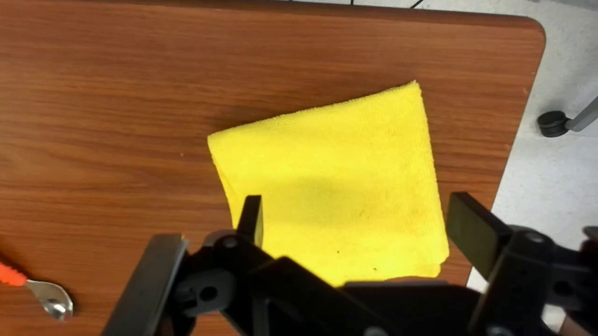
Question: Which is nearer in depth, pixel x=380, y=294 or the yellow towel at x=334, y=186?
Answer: Pixel x=380, y=294.

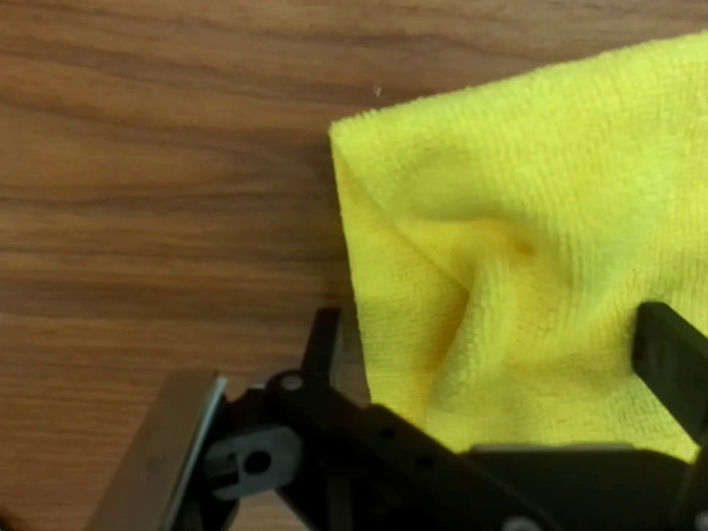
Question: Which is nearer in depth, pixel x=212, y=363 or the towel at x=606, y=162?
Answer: The towel at x=606, y=162.

